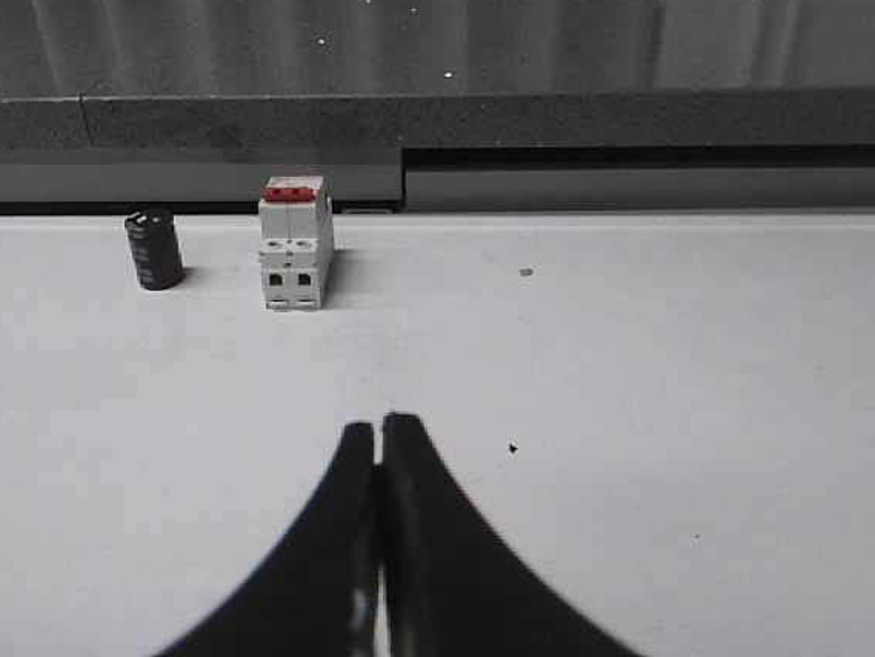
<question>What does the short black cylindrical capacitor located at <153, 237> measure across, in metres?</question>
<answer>0.028 metres.</answer>
